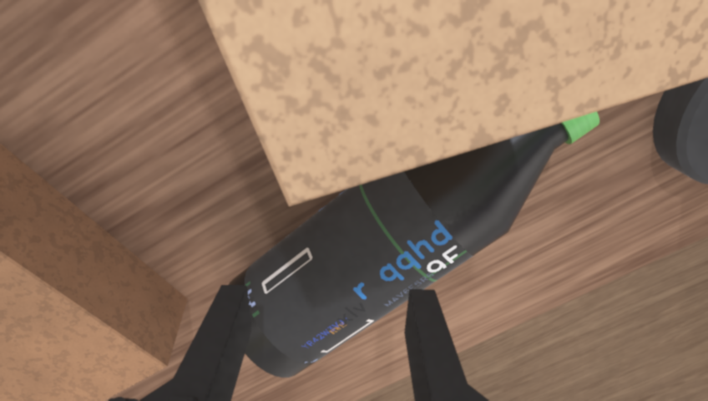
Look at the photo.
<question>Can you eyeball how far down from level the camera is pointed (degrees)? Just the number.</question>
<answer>58</answer>
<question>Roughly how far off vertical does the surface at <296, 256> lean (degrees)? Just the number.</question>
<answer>20</answer>
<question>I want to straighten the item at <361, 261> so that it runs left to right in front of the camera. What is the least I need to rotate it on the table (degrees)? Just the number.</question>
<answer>40</answer>
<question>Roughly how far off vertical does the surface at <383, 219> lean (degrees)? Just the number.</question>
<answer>42</answer>
